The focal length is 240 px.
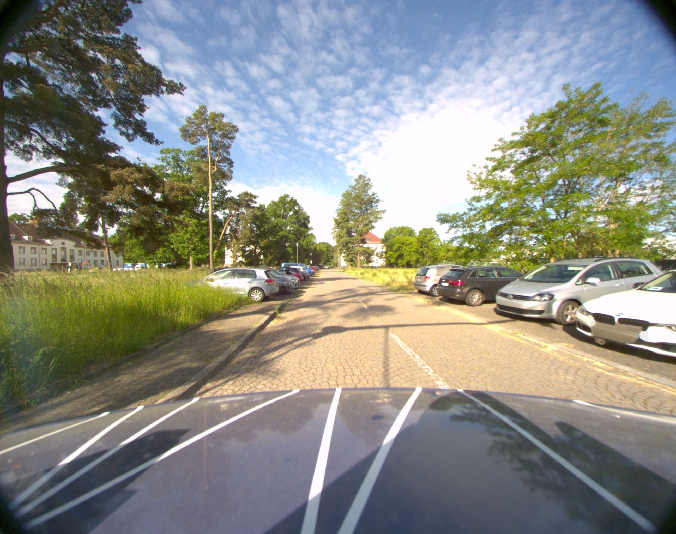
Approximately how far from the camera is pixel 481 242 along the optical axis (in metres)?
14.8

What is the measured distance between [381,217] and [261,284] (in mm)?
63947

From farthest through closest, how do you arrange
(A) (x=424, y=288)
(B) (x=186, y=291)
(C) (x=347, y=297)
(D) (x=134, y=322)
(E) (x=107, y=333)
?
(C) (x=347, y=297)
(A) (x=424, y=288)
(B) (x=186, y=291)
(D) (x=134, y=322)
(E) (x=107, y=333)

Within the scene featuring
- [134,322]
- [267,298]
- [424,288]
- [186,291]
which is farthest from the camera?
[424,288]

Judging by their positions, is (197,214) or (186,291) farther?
(197,214)

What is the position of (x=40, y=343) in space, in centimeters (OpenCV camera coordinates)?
(-412, 102, 328)

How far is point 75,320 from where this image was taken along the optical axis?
4262 mm

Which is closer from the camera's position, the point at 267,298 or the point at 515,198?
the point at 267,298

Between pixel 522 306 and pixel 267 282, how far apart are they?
28.5 ft

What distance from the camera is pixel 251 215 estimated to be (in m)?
54.9

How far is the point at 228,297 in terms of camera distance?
27.4 feet

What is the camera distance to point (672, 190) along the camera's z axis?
11.7m

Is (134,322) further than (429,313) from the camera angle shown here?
No

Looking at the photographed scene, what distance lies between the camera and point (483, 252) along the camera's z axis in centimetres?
1257

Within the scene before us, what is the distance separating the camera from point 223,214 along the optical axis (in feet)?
194

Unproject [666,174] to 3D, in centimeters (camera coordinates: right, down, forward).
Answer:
(1780, -521, 1292)

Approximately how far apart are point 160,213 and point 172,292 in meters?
7.03

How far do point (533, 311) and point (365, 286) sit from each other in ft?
38.9

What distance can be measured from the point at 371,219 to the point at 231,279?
64.6 meters

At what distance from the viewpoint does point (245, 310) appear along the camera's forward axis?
27.7 ft

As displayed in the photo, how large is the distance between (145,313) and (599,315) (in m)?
8.68

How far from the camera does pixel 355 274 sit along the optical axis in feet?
121

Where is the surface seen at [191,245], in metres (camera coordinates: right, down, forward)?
(-32.44, -5.38, 52.12)
